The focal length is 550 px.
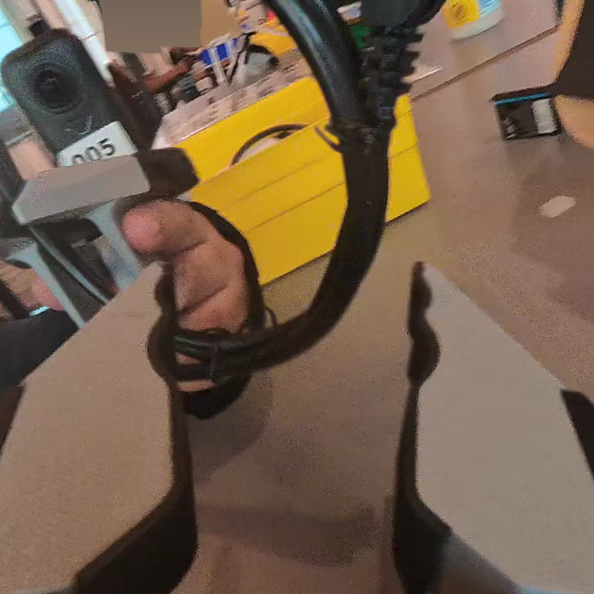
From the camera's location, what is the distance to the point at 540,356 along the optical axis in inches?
10.53

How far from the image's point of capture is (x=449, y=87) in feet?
2.31

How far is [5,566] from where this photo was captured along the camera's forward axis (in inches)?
2.47

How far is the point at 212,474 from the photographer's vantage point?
30.0 centimetres

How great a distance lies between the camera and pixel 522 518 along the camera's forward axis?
0.228 feet
